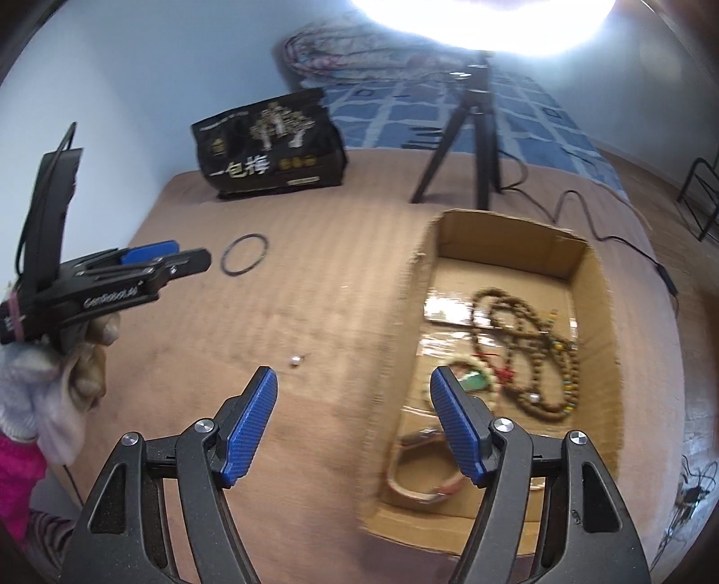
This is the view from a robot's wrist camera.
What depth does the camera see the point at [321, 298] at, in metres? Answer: 0.285 m
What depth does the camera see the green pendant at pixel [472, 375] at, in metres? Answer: 0.206 m
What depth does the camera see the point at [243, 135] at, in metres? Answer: 0.340 m
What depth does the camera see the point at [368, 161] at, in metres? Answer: 0.412 m
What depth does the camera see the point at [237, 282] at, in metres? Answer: 0.321 m
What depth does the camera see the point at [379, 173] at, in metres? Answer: 0.390 m
